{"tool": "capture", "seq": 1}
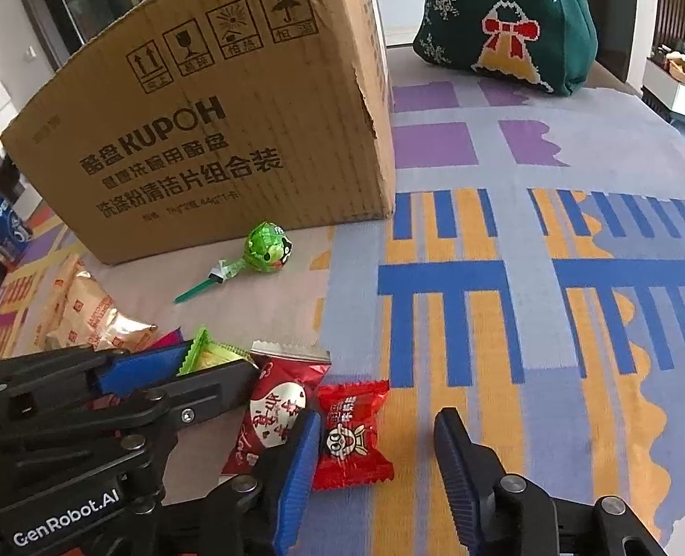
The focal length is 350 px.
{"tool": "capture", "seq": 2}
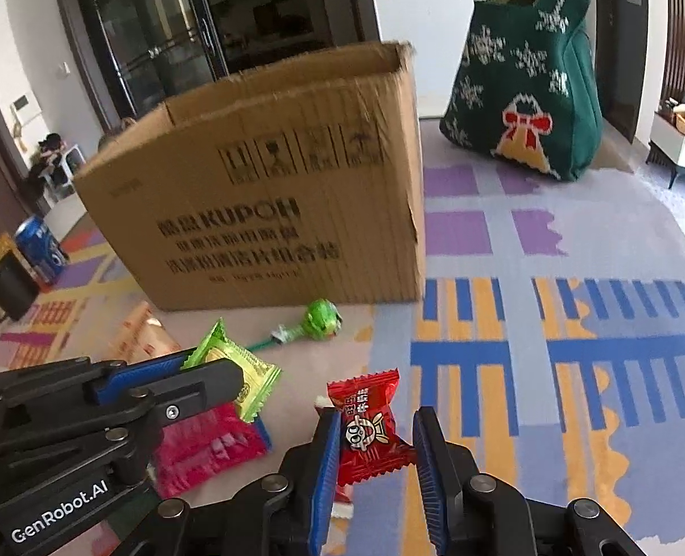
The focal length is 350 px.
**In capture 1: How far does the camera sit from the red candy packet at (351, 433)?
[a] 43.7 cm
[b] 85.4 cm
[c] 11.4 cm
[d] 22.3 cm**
[c] 11.4 cm

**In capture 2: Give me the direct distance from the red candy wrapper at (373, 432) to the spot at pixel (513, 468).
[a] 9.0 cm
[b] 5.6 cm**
[a] 9.0 cm

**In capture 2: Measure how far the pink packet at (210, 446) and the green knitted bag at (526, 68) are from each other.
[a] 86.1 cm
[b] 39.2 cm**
[b] 39.2 cm

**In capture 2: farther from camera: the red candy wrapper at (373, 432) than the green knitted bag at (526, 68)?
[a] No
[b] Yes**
[a] No

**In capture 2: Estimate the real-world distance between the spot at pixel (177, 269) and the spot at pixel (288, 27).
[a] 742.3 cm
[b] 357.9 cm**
[b] 357.9 cm

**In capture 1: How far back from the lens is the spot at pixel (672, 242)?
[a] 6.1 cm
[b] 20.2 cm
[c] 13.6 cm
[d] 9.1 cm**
[c] 13.6 cm

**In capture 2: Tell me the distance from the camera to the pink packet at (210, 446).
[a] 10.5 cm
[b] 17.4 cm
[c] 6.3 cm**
[b] 17.4 cm

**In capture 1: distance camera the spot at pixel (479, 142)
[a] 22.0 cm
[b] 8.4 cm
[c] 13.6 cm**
[a] 22.0 cm

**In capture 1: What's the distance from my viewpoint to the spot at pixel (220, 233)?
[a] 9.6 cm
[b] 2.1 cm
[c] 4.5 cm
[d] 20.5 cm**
[d] 20.5 cm

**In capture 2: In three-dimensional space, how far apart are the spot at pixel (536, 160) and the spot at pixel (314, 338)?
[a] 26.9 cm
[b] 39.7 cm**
[a] 26.9 cm

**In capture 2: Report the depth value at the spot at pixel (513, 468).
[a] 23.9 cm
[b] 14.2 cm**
[b] 14.2 cm

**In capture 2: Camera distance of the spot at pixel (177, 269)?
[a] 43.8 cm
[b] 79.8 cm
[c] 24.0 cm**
[c] 24.0 cm

